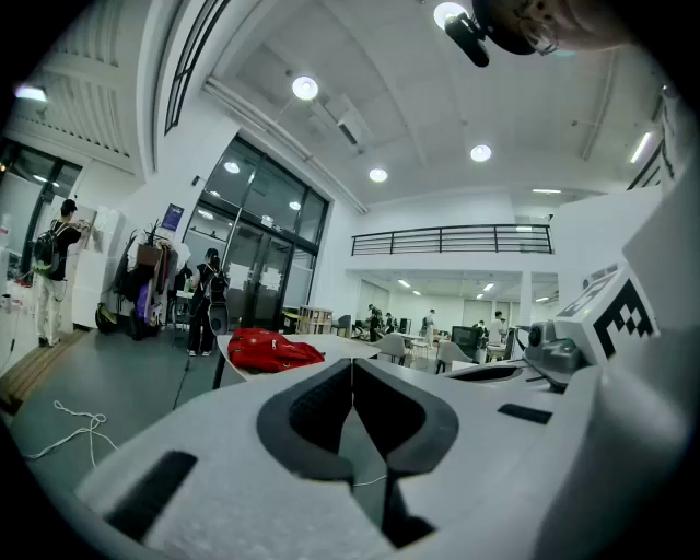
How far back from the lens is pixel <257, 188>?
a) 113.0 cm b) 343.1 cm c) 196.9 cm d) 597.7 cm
b) 343.1 cm
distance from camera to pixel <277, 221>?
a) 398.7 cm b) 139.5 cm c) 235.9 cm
a) 398.7 cm
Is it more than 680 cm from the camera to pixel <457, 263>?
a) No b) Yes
a) No
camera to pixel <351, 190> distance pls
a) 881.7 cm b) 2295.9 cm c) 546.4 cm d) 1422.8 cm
c) 546.4 cm
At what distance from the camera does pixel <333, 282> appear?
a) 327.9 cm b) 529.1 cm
b) 529.1 cm
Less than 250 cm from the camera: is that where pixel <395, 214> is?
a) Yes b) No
b) No
